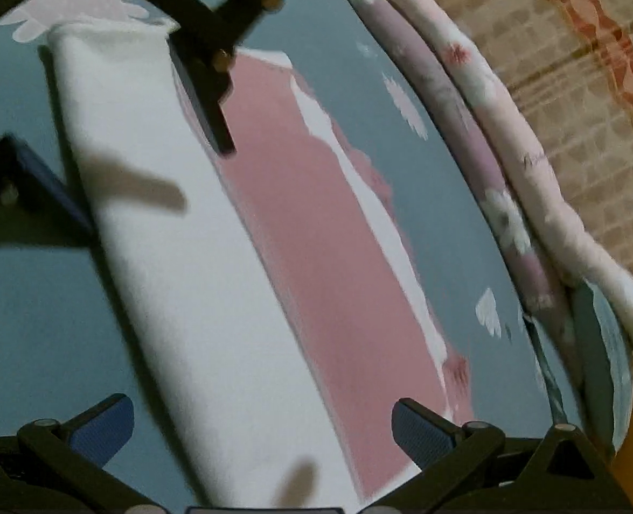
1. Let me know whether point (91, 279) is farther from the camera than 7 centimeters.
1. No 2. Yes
2
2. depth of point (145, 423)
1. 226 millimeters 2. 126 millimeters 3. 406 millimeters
2
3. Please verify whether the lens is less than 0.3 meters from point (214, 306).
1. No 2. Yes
2
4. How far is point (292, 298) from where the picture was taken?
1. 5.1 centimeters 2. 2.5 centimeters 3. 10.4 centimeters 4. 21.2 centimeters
4
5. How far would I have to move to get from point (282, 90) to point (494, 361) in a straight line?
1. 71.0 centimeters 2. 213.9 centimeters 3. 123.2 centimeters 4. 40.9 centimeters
4
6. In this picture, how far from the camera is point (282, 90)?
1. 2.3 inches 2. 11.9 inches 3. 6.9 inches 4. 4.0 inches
2
